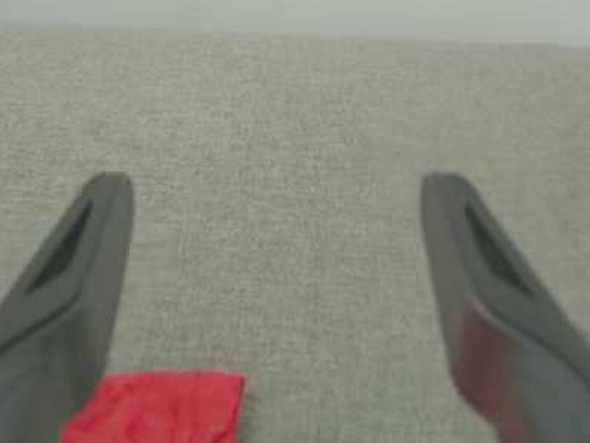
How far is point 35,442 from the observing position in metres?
0.07

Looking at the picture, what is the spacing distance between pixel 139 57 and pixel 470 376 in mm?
301

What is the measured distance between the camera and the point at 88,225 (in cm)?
9.3

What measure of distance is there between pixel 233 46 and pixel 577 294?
0.21 m

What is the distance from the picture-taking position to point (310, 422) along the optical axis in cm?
21.3

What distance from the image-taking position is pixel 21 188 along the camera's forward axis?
0.886 ft

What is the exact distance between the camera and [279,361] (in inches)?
8.87

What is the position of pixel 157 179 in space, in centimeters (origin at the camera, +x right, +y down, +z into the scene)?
(-5.4, -1.7, 27.9)

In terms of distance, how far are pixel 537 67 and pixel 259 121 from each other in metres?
0.15

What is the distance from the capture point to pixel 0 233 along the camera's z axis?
0.25 metres

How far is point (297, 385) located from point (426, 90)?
0.17 meters

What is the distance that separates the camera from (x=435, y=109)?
1.070 feet

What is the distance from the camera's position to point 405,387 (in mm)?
222

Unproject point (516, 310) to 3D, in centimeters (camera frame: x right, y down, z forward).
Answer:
(2.4, 1.0, 8.3)

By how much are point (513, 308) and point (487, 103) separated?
0.873 feet

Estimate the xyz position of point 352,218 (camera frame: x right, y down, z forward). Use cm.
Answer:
(2.1, -0.2, 26.9)

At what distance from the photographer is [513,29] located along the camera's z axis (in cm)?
57.3

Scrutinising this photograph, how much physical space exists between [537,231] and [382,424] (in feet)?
0.34
